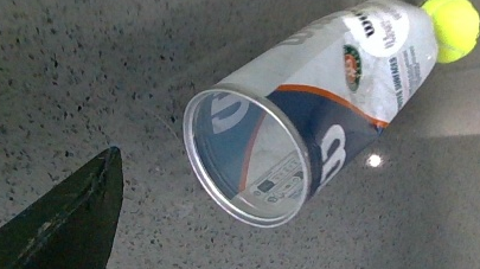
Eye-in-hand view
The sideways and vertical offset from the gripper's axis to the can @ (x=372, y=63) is 53 mm to the right and 66 mm down.
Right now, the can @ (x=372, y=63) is 186 mm from the gripper tips.
